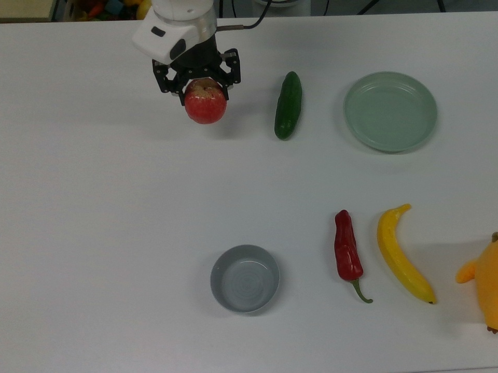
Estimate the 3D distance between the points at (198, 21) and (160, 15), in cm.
5.3
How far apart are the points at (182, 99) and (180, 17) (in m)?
0.210
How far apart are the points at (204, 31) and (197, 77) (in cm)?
12.7
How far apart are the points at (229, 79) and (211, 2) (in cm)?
17.4
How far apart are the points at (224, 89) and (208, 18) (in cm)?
18.1
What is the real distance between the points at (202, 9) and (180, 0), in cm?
3.6
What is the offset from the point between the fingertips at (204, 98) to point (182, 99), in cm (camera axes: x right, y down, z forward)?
-3.3, 0.8, -2.6
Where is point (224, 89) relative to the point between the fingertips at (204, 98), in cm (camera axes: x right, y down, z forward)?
4.1, -1.1, -2.4
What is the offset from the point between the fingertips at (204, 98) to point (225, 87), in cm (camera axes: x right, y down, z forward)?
4.4, -1.3, -2.7
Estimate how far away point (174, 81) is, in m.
0.809
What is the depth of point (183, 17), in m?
0.640
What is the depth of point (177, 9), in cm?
63.0
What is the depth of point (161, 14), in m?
0.645
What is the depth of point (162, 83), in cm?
78.3
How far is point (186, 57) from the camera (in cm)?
71.4
